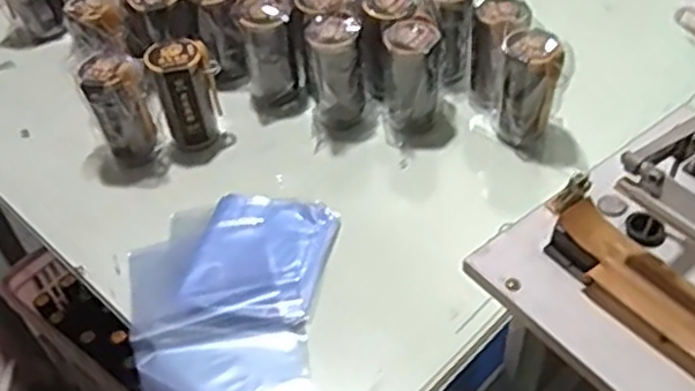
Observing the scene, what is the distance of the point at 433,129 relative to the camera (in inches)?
38.08

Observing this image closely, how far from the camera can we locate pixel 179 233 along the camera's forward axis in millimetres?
877

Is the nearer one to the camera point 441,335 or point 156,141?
point 441,335

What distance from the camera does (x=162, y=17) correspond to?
3.301 feet

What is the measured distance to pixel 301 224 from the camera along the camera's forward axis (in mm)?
860

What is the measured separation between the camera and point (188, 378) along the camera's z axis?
743 millimetres

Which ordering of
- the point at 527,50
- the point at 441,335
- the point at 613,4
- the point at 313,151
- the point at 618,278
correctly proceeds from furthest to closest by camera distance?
the point at 613,4
the point at 313,151
the point at 527,50
the point at 441,335
the point at 618,278

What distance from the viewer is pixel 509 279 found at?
616 millimetres

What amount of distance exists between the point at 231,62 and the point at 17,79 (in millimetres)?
323

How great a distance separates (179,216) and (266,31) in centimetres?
25.3

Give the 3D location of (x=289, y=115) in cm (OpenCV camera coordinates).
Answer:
(-7.8, -10.8, 102.4)

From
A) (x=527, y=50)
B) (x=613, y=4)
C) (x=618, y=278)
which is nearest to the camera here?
(x=618, y=278)

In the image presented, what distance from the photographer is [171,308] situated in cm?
79.5

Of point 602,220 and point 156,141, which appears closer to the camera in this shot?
point 602,220

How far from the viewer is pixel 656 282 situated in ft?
1.90

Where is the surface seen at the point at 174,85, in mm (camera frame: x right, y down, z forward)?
(-205, -130, 903)

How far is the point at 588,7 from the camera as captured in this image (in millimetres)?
1117

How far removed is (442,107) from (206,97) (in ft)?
1.01

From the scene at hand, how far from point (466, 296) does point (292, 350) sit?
7.54 inches

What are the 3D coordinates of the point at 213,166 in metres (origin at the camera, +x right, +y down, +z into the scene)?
(-0.169, -0.036, 0.953)

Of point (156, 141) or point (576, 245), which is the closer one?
point (576, 245)

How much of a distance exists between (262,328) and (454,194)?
1.192 feet

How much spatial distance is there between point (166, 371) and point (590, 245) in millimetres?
425
